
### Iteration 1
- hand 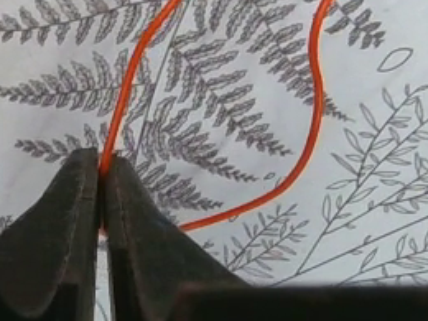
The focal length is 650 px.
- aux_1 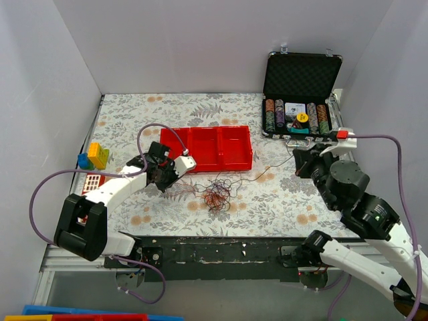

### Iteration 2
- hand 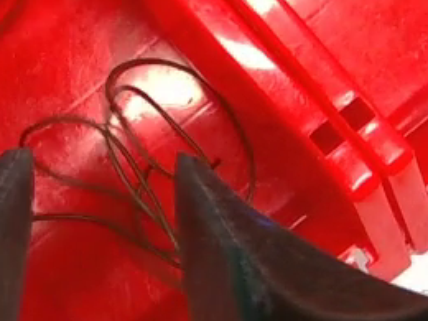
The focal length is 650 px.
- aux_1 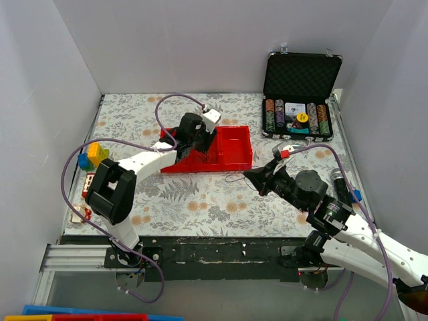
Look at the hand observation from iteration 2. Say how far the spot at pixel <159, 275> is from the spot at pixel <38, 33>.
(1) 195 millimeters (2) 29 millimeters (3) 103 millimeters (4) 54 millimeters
3
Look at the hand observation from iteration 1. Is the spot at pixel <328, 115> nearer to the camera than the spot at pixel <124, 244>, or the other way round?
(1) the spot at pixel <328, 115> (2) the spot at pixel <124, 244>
2
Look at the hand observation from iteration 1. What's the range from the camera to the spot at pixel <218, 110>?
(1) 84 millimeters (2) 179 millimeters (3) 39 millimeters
2
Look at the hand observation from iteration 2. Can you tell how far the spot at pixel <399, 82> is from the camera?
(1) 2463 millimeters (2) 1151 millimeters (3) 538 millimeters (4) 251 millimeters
4
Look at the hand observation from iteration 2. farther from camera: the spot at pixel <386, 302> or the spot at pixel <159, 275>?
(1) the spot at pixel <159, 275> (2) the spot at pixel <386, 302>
1
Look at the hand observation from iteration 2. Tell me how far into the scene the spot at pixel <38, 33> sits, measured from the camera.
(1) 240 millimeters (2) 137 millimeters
1
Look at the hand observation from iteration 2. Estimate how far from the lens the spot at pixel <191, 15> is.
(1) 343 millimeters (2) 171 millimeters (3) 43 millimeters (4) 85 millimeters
2
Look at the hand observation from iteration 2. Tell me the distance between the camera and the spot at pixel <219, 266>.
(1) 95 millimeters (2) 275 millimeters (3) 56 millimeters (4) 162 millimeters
1
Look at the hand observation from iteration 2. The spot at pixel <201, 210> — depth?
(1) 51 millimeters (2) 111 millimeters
2
